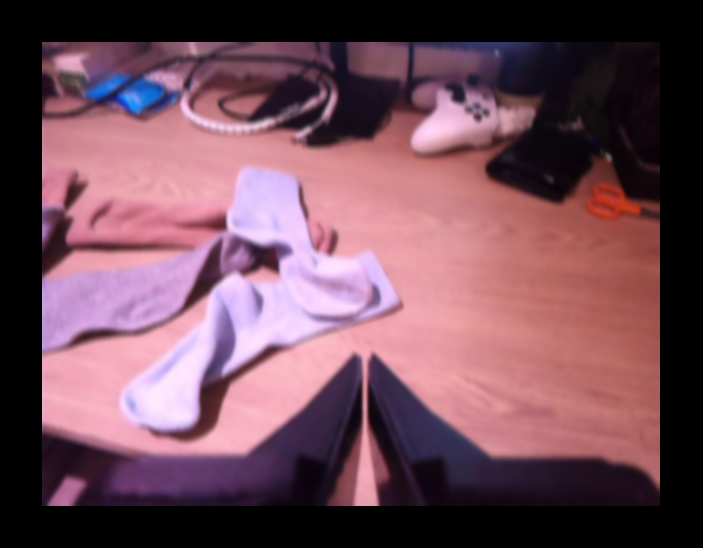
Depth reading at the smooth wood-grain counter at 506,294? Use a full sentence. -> The distance from the camera to the smooth wood-grain counter at 506,294 is 15.1 inches.
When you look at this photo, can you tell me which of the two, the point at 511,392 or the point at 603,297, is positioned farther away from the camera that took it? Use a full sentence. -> Comparing how far the point at 511,392 and the point at 603,297 are from the camera, the farther is the point at 603,297.
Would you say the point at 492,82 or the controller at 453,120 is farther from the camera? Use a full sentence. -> Given the point at 492,82 and the controller at 453,120, the farther one from the lens is the point at 492,82.
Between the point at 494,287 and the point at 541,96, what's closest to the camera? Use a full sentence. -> Weighing the point at 494,287 against the point at 541,96 for camera distance, the nearer is the point at 494,287.
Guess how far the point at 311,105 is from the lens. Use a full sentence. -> The depth of the point at 311,105 is 23.9 inches.
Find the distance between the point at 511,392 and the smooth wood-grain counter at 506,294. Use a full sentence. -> As the crow flies, the point at 511,392 to the smooth wood-grain counter at 506,294 is 3.8 inches.
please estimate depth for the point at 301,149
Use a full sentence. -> From the lens, the point at 301,149 is about 22.2 inches away.
